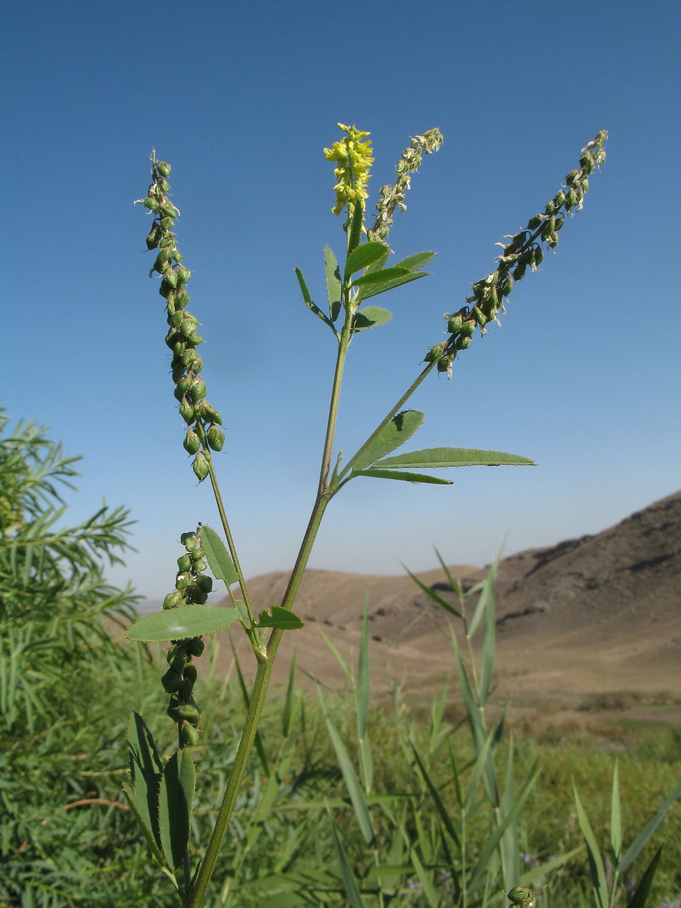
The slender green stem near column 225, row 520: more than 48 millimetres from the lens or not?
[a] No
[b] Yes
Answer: b
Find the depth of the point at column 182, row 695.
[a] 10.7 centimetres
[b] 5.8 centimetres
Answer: a
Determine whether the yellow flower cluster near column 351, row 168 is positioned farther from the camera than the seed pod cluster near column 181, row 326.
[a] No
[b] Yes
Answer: b
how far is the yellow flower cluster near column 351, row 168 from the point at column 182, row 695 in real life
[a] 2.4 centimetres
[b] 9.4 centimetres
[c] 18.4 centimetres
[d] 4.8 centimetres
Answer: b
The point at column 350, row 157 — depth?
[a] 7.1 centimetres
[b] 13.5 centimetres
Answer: b
